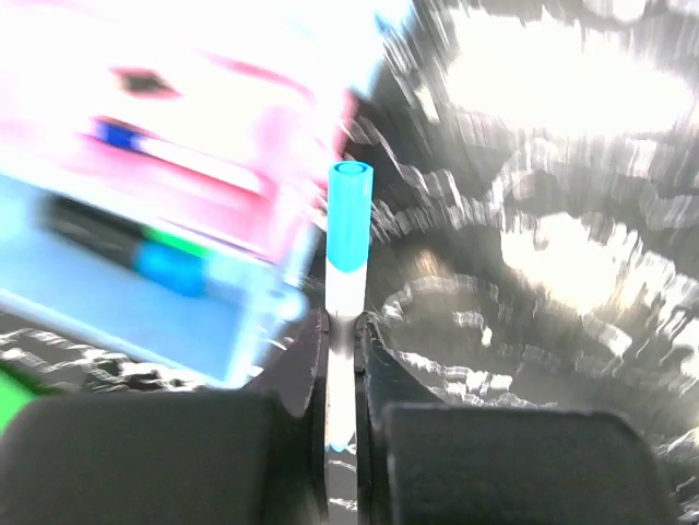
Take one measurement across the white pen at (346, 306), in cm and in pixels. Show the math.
Real span ≈ 1.2 cm
Edge pixels: (325, 305), (362, 307)
Span in the image = sqrt((362 - 325)^2 + (307 - 305)^2) = 37 px
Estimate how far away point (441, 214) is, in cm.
24.1
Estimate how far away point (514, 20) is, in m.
0.206
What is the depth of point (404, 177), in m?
0.237
